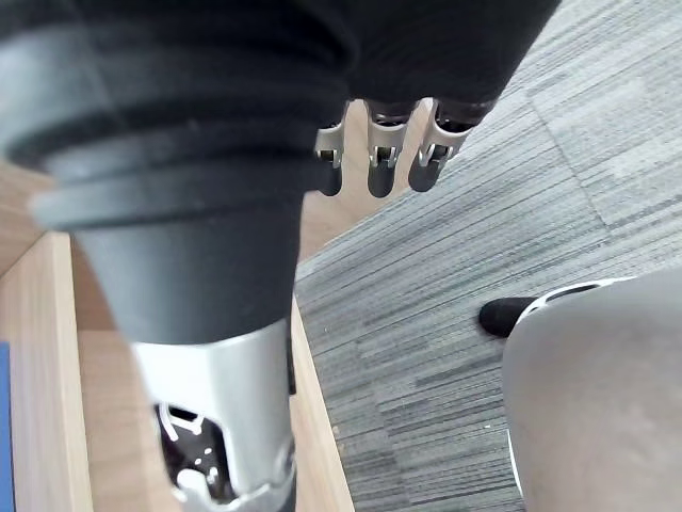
[INFO] range the point at (642, 121) to the point at (422, 481) (centimeters): 73
[INFO] range the point at (350, 75) to the point at (518, 131) (centimeters): 67
[INFO] range the point at (160, 24) to the point at (470, 51) (centimeters): 6
